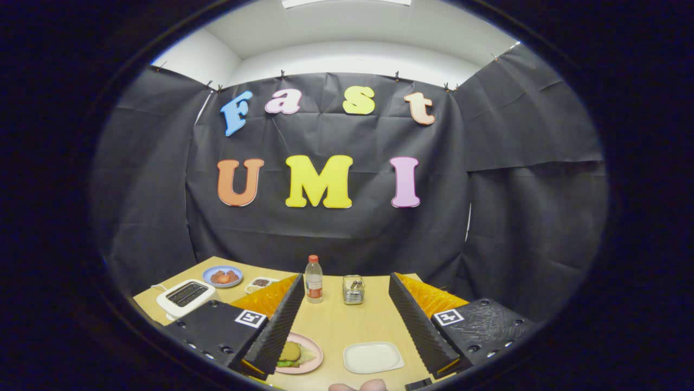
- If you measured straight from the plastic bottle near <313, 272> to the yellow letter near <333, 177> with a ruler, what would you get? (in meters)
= 0.581
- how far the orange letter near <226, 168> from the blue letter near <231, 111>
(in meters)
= 0.486
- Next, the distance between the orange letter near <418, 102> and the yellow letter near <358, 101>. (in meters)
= 0.402
